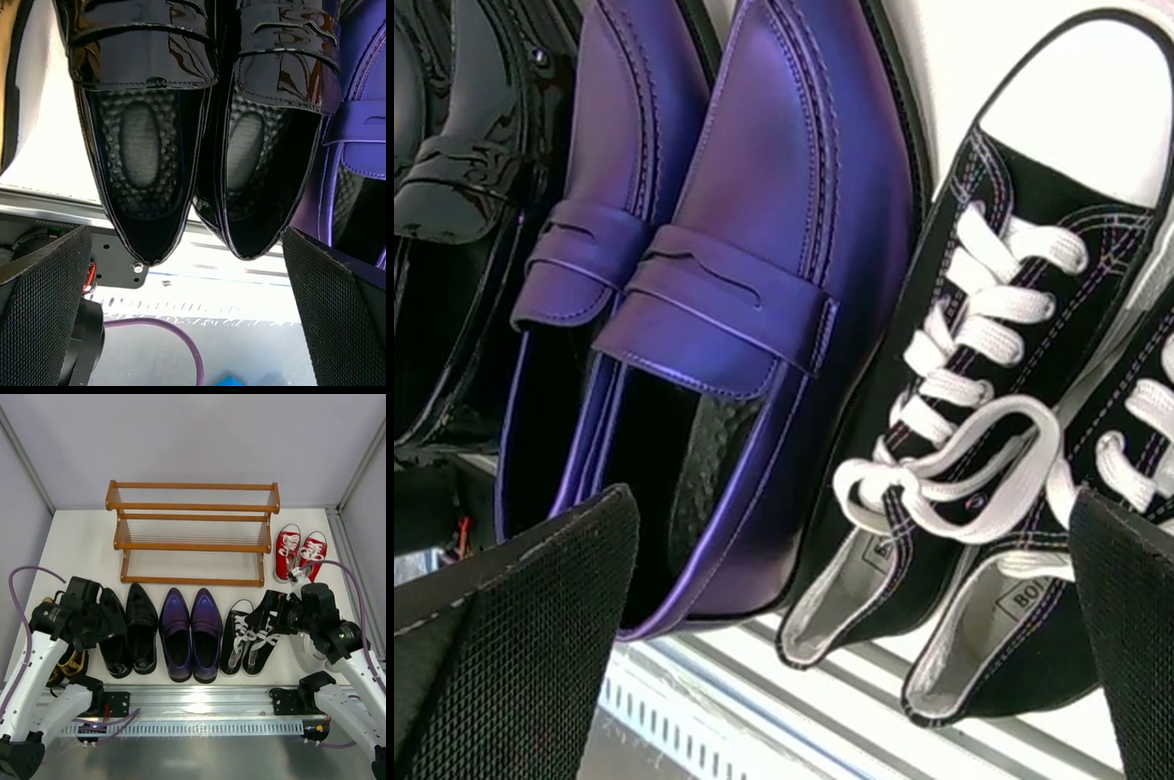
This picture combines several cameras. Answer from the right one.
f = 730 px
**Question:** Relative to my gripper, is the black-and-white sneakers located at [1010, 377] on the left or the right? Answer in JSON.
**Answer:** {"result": "right"}

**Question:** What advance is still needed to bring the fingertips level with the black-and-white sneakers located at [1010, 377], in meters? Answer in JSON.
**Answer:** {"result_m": 0.073}

